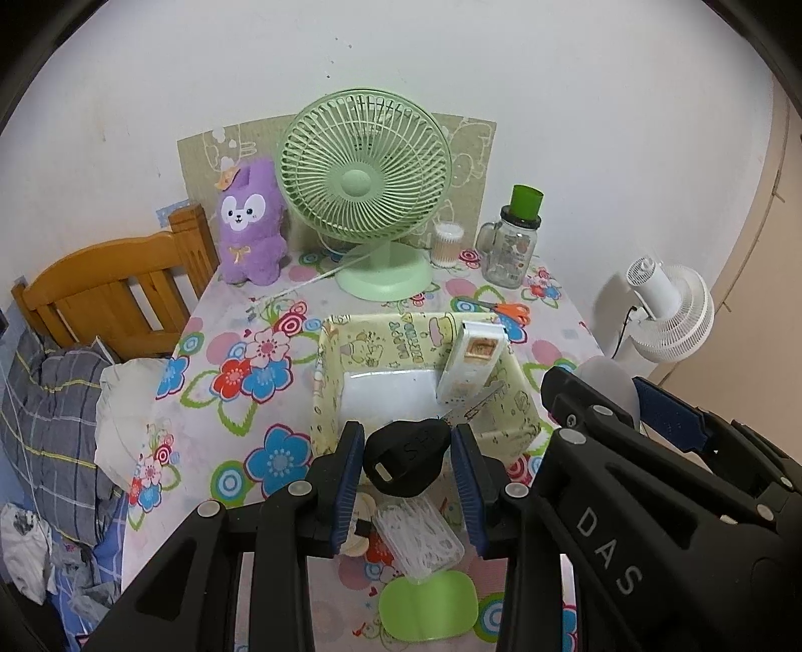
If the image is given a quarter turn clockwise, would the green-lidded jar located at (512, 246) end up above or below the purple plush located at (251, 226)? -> Below
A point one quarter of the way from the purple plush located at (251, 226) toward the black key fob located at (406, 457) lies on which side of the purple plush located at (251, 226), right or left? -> Right
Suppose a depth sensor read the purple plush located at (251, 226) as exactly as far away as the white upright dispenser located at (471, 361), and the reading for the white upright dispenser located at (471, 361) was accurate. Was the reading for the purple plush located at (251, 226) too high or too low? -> Too low
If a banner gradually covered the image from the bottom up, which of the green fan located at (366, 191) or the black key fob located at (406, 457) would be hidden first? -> The black key fob
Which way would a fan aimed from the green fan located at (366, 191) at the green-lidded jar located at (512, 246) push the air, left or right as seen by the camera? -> Right
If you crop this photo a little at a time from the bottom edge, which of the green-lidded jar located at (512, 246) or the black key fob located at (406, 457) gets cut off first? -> The black key fob
